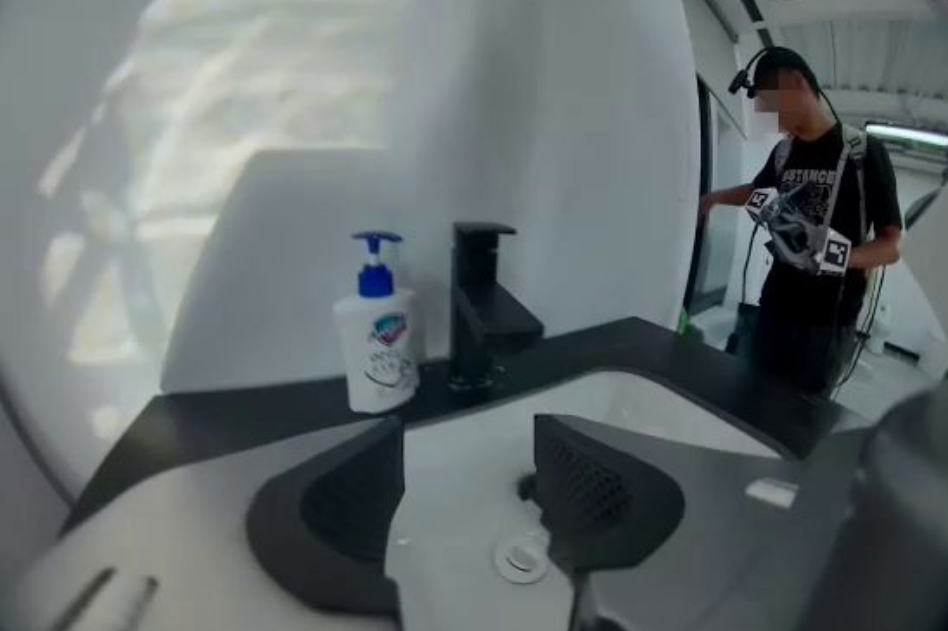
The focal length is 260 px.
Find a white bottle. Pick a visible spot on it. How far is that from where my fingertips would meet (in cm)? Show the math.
Where the fingertips would meet: at (490, 414), depth ≈ 11.0 cm
White bottle: at (376, 317), depth ≈ 21.1 cm
Ahead = object depth − fingertip depth = 21.1 − 11.0 = 10.1 cm
Right of the fingertips ≈ -8.9 cm
Down from the fingertips ≈ -3.5 cm
Total distance = √(ahead² + right² + down²) = √(10.1² + (-8.9)² + (-3.5)²) = 13.9 cm
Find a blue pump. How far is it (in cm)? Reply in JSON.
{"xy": [376, 280], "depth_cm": 21.4}
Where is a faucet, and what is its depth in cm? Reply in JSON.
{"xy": [492, 324], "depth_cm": 16.4}
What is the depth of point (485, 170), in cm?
30.0
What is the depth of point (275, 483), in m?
0.043
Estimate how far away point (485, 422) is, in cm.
26.4
